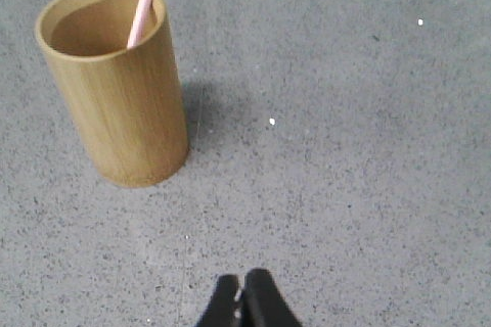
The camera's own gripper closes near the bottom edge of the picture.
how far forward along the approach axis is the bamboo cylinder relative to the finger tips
21.0 centimeters more.
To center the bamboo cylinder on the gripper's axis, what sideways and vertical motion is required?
It needs 7.9 centimeters to the left and 0.8 centimeters up.
